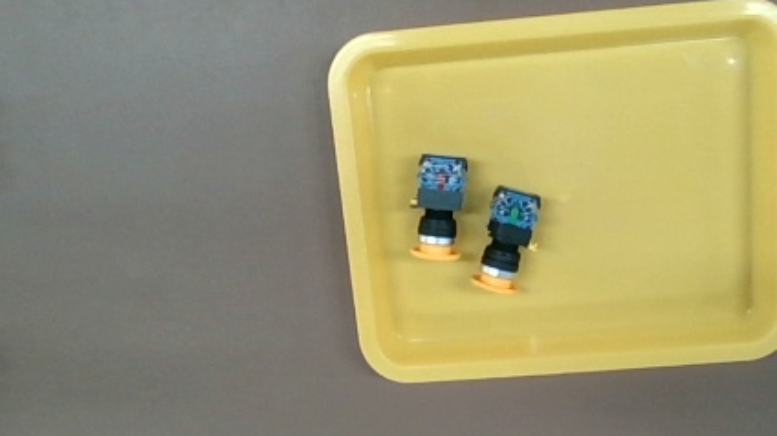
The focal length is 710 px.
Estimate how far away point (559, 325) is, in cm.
57.0
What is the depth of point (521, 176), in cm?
54.8
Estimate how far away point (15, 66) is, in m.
0.548
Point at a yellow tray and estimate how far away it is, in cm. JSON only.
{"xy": [645, 118], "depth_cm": 53.4}
